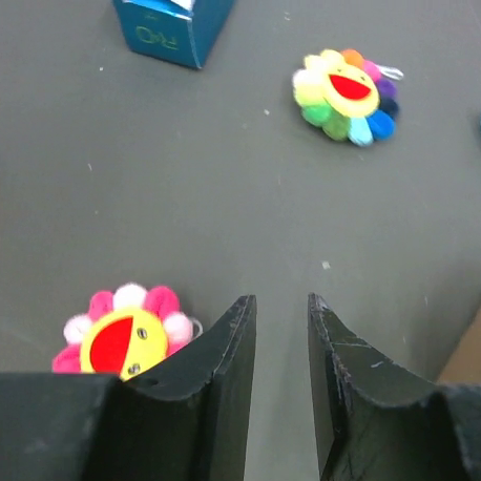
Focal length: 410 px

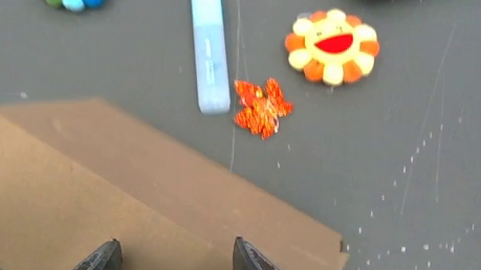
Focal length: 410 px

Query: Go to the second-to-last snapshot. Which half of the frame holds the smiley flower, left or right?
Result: right
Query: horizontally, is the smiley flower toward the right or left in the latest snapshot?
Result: right
